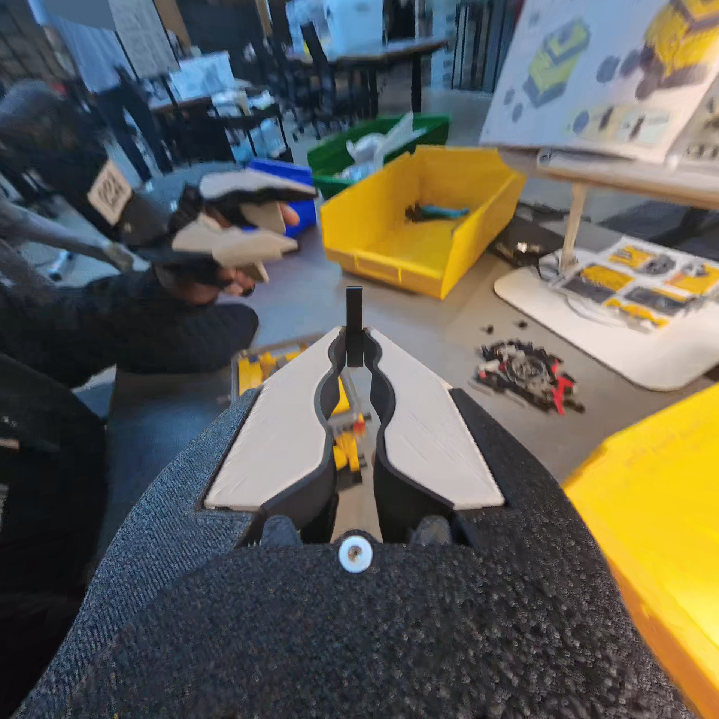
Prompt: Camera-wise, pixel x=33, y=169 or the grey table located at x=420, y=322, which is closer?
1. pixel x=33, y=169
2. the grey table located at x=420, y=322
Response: 1

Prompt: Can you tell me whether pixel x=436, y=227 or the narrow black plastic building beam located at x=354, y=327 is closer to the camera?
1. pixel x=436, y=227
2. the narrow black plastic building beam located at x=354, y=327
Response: 2

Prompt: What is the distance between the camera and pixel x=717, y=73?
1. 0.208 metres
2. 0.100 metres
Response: 1

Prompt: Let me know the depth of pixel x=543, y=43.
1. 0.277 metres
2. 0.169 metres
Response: 1

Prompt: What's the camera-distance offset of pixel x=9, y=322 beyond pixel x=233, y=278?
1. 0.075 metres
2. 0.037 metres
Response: 1

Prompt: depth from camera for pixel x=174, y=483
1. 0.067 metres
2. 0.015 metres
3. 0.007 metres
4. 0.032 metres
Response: 1

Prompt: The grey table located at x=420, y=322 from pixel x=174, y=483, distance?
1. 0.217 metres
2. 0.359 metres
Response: 2

